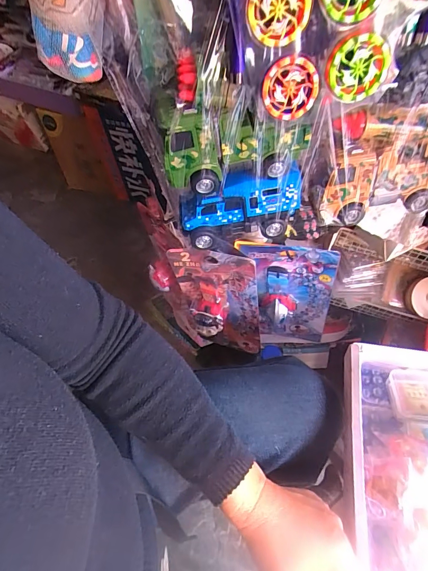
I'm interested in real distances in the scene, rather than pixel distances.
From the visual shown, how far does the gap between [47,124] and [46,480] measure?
4.187 feet

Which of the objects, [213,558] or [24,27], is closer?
[213,558]

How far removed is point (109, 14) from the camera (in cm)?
26.6

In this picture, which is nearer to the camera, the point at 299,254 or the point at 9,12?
the point at 299,254

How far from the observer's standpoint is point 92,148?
46.17 inches

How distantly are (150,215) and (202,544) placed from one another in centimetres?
65.2

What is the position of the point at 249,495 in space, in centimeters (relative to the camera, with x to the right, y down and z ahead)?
(3.0, 17.4, 28.5)

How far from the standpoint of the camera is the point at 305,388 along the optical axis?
1.316ft

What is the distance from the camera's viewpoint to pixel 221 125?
12.61 inches

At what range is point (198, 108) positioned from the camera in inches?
11.77

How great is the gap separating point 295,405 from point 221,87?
330 mm

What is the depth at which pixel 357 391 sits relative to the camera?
38.5cm

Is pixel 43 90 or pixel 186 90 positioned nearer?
pixel 186 90

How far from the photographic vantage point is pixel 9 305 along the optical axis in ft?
0.658

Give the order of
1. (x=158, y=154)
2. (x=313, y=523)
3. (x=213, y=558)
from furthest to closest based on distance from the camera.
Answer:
(x=213, y=558), (x=158, y=154), (x=313, y=523)

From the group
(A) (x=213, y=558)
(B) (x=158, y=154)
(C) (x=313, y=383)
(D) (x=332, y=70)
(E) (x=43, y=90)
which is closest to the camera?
(D) (x=332, y=70)

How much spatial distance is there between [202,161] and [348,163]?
0.513 ft

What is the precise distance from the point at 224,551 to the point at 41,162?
61.60 inches

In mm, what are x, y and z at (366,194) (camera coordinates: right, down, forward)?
(172, -103, 388)

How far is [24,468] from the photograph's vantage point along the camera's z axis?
0.154 m

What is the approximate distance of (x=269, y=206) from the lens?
0.396 m

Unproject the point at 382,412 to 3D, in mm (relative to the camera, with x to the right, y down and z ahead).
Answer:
(190, 143, 389)

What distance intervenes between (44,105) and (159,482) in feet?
4.129
